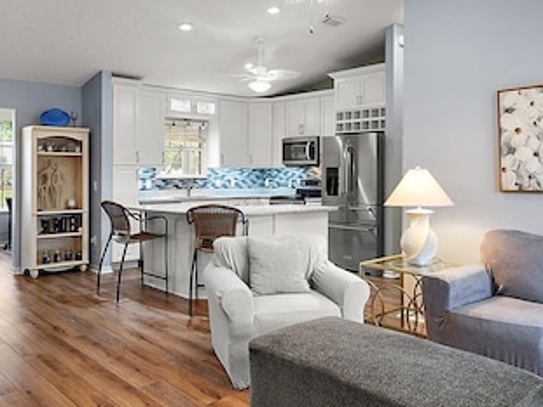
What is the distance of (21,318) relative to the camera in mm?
4339

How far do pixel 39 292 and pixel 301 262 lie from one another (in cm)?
323

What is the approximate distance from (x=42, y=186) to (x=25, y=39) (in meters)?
1.86

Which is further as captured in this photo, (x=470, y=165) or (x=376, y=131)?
(x=376, y=131)

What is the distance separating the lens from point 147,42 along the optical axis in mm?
5482

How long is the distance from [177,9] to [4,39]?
1781 millimetres

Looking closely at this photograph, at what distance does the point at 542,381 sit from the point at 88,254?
18.5 feet

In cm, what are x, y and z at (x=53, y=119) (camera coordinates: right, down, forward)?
(-261, -101, 611)

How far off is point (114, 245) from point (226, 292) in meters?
3.87

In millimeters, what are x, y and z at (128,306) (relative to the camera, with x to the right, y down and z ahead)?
(-1301, 929, 4716)

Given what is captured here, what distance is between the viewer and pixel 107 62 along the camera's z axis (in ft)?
19.3

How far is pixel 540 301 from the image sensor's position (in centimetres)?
309

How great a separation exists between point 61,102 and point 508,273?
5.56 m

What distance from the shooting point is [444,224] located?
3901mm

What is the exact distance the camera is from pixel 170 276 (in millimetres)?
5224

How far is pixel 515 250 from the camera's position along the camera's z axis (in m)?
3.27

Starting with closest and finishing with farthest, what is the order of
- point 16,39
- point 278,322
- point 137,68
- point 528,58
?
point 278,322, point 528,58, point 16,39, point 137,68

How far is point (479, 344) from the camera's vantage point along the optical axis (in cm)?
283

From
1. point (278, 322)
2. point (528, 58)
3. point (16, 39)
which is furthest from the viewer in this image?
point (16, 39)

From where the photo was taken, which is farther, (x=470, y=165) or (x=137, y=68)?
(x=137, y=68)

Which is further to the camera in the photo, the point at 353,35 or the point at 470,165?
the point at 353,35

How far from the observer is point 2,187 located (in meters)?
8.66

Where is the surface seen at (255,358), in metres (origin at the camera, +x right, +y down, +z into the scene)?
(-0.07, 0.67, 2.24)
